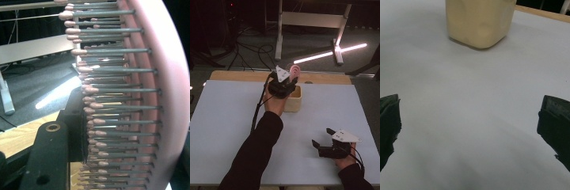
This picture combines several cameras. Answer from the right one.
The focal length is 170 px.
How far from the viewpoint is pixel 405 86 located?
197 mm

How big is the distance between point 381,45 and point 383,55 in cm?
3.3

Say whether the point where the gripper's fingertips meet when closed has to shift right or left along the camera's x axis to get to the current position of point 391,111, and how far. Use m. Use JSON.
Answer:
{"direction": "left", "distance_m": 0.032}

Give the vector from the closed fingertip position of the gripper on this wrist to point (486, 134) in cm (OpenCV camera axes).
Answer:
(1.7, 3.0, 4.9)

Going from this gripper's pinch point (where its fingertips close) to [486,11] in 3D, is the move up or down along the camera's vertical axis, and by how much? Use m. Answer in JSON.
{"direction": "up", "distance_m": 0.110}

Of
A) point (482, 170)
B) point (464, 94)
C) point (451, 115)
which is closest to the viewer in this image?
point (482, 170)

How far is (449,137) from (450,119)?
20mm

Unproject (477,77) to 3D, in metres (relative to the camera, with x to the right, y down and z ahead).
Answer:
(0.002, -0.021, 0.217)

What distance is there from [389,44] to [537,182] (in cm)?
26.6

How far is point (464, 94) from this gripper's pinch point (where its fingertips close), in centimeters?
8.3

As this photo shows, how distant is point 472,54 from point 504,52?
46 mm

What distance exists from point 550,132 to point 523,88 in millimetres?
123

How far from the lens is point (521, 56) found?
257mm

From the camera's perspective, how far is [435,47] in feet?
0.864

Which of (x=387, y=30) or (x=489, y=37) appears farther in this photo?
(x=387, y=30)

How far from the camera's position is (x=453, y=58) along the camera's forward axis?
243 millimetres

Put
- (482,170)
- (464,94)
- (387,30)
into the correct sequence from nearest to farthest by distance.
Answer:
1. (482,170)
2. (464,94)
3. (387,30)

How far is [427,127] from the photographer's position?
0.527ft

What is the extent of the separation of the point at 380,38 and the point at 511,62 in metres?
0.218

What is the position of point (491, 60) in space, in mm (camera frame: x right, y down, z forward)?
(22, -48, 245)

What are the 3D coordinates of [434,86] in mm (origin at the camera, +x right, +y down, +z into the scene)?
(-48, -10, 200)

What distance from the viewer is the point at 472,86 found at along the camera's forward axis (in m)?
0.205

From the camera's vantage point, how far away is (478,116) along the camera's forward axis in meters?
0.175

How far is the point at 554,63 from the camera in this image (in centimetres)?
24.9

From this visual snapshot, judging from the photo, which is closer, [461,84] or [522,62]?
[461,84]

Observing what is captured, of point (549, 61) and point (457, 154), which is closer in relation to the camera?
point (457, 154)
